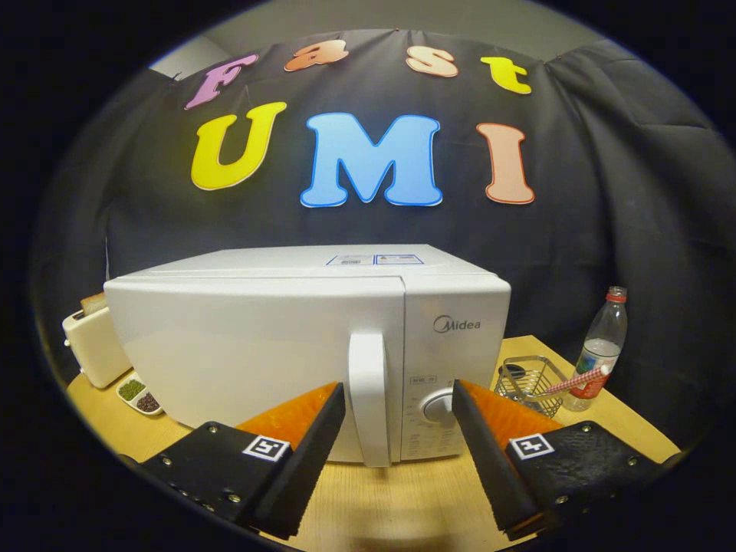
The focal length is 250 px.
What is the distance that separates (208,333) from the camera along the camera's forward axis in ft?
0.473

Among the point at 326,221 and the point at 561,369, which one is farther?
the point at 326,221

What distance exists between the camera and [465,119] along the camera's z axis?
1.772ft

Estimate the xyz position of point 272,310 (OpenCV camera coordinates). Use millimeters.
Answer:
(-56, 22, 137)

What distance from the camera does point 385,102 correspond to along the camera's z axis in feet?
1.763

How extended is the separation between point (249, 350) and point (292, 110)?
0.727 metres

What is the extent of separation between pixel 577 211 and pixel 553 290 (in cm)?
28.8

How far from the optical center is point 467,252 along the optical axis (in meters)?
0.597

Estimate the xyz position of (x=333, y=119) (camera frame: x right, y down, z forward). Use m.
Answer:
(-0.111, -0.479, 0.546)

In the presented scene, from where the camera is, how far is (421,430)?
0.168 metres

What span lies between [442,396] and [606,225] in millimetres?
731

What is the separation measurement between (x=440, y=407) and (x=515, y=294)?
55.9 centimetres

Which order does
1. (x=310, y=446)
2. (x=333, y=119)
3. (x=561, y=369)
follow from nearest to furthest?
(x=310, y=446) → (x=561, y=369) → (x=333, y=119)

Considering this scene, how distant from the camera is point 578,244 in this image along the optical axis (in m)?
0.525

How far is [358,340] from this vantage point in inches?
5.35

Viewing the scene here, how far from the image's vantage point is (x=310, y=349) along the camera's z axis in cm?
14.3

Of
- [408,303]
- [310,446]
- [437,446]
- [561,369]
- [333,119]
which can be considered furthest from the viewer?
[333,119]

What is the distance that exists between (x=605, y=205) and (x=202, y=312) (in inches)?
34.34

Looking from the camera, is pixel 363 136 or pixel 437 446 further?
pixel 363 136

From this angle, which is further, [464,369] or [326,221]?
[326,221]

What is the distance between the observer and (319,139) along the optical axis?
0.555 m

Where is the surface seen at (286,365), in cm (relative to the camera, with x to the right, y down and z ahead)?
(-5.4, 6.5, 14.6)
